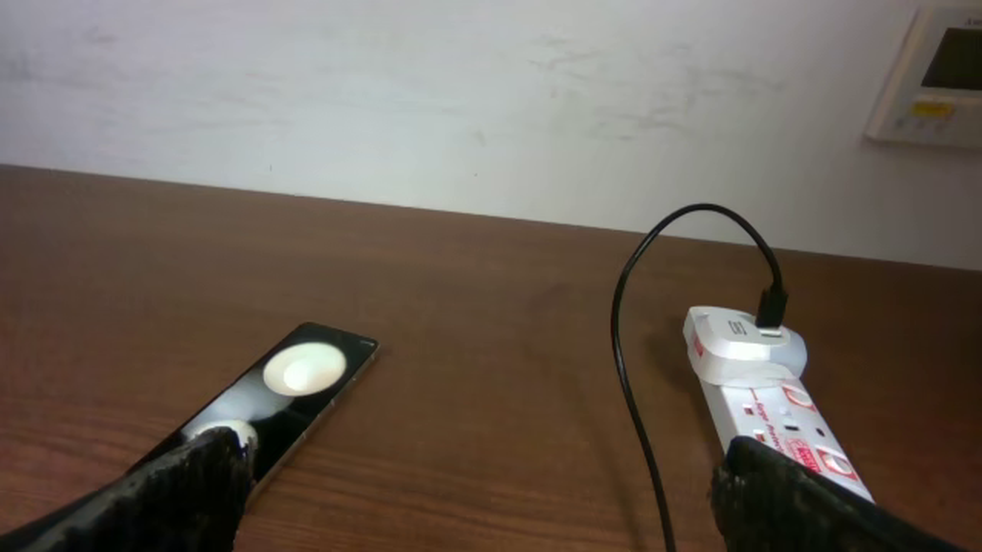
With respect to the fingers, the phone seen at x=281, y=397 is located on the left.
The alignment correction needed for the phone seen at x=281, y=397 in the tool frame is 0.14 m to the left and 0.14 m down.
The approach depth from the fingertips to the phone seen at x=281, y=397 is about 0.19 m.
